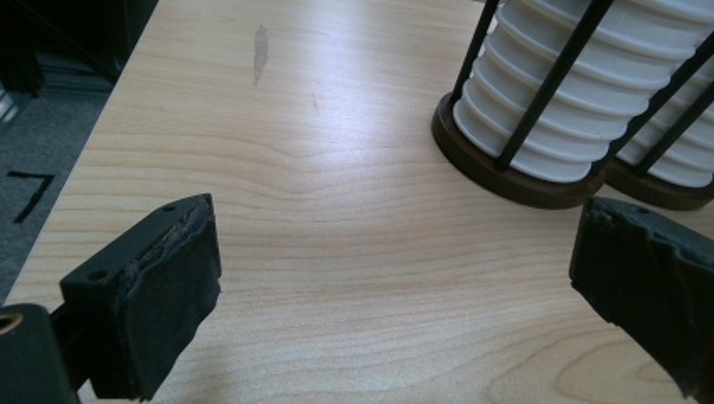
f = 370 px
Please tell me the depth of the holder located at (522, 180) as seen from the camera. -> 19.0 cm.
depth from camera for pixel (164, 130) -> 17.5 cm.
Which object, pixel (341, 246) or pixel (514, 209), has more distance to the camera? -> Pixel (514, 209).
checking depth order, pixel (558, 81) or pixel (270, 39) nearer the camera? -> Pixel (558, 81).
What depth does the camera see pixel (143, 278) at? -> 6.2 cm.
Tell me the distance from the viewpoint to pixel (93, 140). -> 16.0 cm.
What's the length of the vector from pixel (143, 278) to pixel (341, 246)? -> 9.3 cm.
